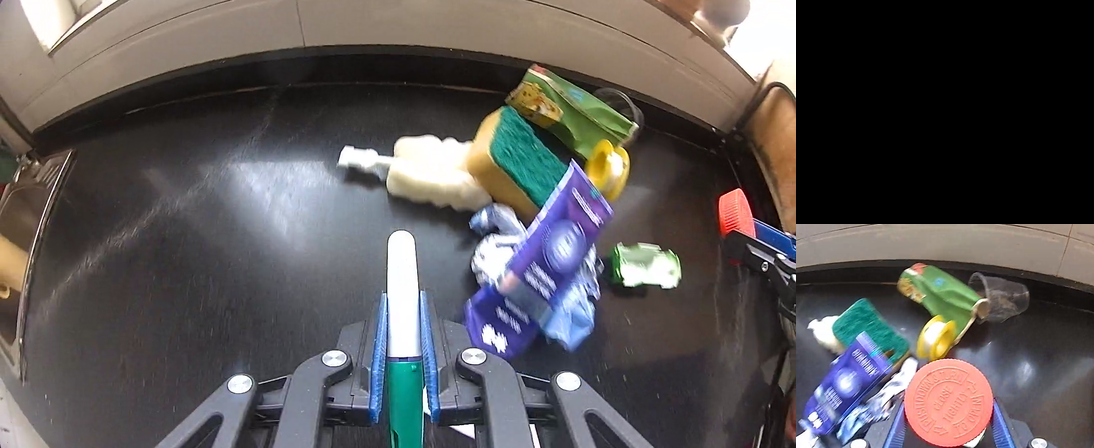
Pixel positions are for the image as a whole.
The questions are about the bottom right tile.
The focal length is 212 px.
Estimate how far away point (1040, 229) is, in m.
0.219
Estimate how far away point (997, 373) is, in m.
0.254
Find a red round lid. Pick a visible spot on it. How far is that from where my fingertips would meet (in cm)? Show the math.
Where the fingertips would meet: at (951, 411), depth ≈ 12.9 cm
Red round lid: at (948, 403), depth ≈ 11.1 cm
Ahead = object depth - fingertip depth = 11.1 - 12.9 = -1.8 cm
Right of the fingertips ≈ -0.2 cm
Down from the fingertips ≈ -0.9 cm
Straight-line distance = √(ahead² + right² + down²) = √((-1.8)² + (-0.2)² + (-0.9)²) = 2.0 cm
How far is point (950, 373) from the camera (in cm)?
11.7
